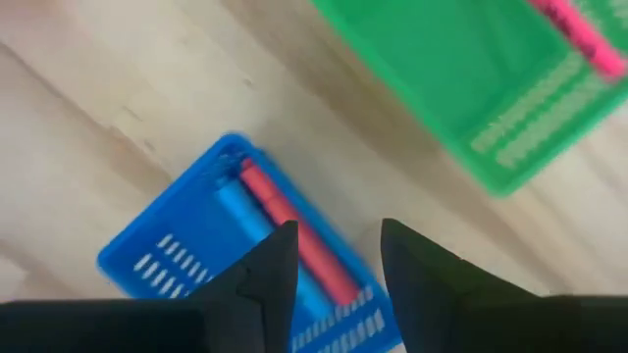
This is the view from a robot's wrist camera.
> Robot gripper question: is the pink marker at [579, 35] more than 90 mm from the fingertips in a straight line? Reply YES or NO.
YES
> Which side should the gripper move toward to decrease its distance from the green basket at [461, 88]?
right
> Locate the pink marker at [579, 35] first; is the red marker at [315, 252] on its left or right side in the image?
left
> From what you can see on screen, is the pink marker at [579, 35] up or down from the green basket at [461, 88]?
up
